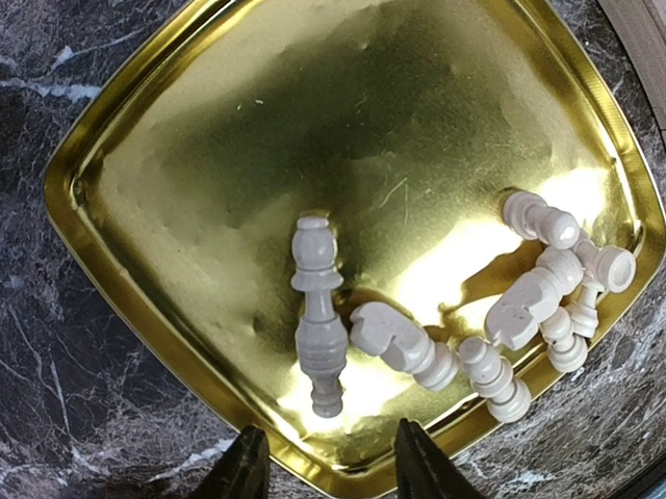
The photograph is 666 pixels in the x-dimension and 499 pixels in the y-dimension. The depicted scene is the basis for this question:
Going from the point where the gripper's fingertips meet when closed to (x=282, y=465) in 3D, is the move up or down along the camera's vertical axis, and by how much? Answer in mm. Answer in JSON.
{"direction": "down", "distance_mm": 24}

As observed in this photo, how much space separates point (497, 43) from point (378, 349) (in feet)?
0.352

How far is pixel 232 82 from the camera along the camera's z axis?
0.100 m

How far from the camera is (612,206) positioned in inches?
4.16

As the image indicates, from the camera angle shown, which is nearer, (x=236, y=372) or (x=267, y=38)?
(x=267, y=38)

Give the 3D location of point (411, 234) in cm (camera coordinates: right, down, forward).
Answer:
(2.7, -0.5, 10.9)

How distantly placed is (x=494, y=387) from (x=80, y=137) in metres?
0.158

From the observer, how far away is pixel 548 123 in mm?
100

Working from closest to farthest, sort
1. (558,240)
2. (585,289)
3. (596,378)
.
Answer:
1. (558,240)
2. (585,289)
3. (596,378)

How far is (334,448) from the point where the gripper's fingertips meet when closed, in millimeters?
44

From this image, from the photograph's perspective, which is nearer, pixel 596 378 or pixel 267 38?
pixel 267 38

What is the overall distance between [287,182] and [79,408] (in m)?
0.145

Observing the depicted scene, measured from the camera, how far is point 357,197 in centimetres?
10.7

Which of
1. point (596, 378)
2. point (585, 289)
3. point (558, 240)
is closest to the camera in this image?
point (558, 240)

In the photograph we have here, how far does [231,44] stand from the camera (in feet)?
0.319

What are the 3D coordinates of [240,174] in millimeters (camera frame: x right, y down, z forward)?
(-26, -24, 106)

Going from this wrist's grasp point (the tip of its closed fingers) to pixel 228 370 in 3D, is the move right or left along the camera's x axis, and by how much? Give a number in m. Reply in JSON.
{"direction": "left", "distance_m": 0.037}

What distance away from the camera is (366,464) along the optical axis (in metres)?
0.130

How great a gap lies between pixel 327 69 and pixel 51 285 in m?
0.135

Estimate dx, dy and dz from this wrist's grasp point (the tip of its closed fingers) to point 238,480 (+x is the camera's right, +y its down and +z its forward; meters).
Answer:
(-0.021, -0.005, -0.028)

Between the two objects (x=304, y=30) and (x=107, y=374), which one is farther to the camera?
(x=107, y=374)

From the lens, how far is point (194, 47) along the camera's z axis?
0.317 ft

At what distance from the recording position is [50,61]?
98 mm

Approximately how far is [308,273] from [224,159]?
44 millimetres

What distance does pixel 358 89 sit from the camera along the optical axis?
10.0 centimetres

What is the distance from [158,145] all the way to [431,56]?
9.1cm

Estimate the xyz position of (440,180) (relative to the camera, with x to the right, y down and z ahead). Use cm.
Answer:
(3.6, -2.2, 10.6)
